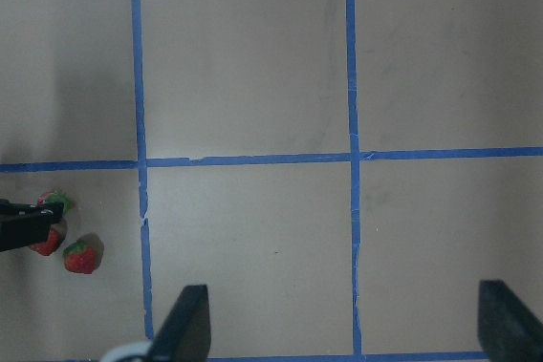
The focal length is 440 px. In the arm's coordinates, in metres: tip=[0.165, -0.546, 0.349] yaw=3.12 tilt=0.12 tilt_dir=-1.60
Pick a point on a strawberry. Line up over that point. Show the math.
Strawberry: at (79, 254)
Going straight down, the gripper lands at: (321, 189)
Offset right in the picture: about -0.268 m
Offset up in the picture: about -0.063 m
Picture right, in the arm's axes = (cos(yaw), sin(yaw)) = (cos(3.12), sin(3.12)) = (-1.000, 0.022)
Picture up, in the arm's axes = (-sin(yaw), cos(yaw)) = (-0.022, -1.000)
Move = offset right * picture right + offset up * picture up = -0.268 * (-1.000, 0.022) + (-0.063) * (-0.022, -1.000) = (0.269, 0.057) m
Goal = tip + move = (0.165, -0.546) + (0.269, 0.057) = (0.434, -0.489) m
Length of the move = sqrt(0.269^2 + 0.057^2) = 0.275 m
Lined up to begin with (within 0.02 m)? 0.275 >= 0.02, so no
